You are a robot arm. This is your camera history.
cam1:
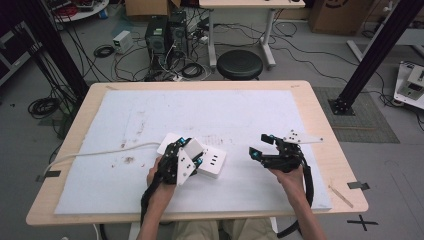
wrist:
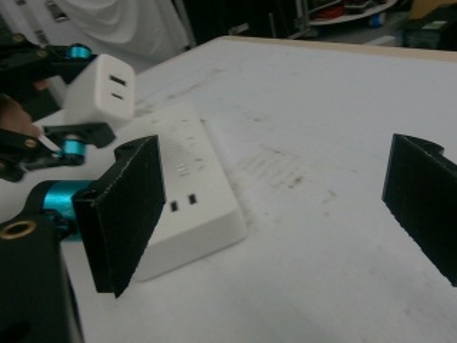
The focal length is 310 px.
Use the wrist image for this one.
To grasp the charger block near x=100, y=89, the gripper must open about 49mm.
